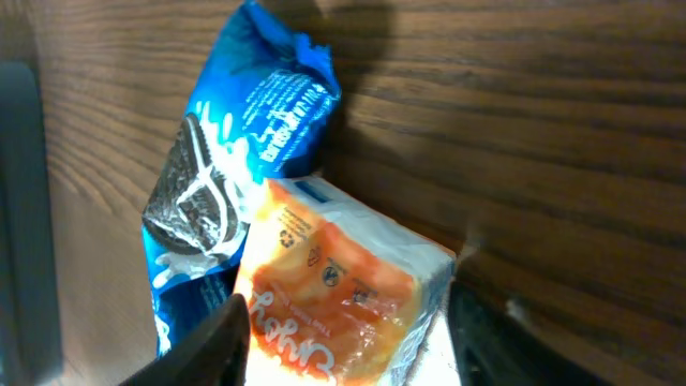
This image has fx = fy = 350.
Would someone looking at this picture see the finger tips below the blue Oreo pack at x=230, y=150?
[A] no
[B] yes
B
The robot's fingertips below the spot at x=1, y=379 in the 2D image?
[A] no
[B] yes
A
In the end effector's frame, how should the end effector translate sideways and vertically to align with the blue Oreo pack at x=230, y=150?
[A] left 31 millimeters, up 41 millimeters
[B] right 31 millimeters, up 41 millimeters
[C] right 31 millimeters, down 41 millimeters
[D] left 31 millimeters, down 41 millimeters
A
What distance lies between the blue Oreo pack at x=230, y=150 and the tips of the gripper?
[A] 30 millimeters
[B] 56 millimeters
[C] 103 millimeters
B
